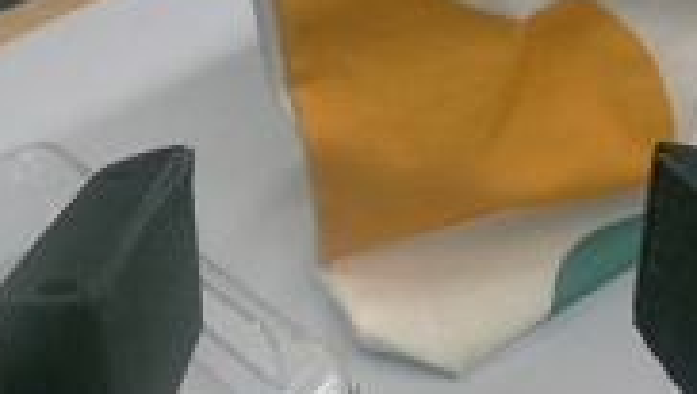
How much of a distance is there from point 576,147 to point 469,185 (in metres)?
0.04

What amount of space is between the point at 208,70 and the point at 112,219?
15.17 inches

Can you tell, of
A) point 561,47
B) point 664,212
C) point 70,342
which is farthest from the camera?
point 561,47

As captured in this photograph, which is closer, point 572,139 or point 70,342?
point 70,342

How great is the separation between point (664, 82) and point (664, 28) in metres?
0.02

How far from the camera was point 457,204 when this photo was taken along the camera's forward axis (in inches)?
11.66

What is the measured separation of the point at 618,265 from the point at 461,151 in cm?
11.0

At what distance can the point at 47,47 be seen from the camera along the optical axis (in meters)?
0.48

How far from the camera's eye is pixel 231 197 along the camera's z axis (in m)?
0.39

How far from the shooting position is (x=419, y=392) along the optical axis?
312mm

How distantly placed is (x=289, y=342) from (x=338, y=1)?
0.329 ft

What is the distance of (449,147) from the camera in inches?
10.95

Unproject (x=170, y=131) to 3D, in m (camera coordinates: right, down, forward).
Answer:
(-0.090, -0.033, 0.426)

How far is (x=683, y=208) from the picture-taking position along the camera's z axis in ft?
0.31

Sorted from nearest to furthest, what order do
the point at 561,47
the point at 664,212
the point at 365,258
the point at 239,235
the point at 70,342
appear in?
the point at 70,342, the point at 664,212, the point at 561,47, the point at 365,258, the point at 239,235

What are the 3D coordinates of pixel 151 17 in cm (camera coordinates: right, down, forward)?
(-11.8, -10.8, 50.6)

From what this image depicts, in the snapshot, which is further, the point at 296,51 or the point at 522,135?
the point at 522,135

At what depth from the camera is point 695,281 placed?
0.307ft

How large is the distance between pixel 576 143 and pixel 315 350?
127mm

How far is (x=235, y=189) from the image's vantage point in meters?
0.40

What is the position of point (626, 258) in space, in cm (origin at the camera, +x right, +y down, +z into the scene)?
(11.7, 2.6, 34.6)

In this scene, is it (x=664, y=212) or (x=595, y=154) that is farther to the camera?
(x=595, y=154)

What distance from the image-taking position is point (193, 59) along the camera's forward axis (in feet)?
1.55
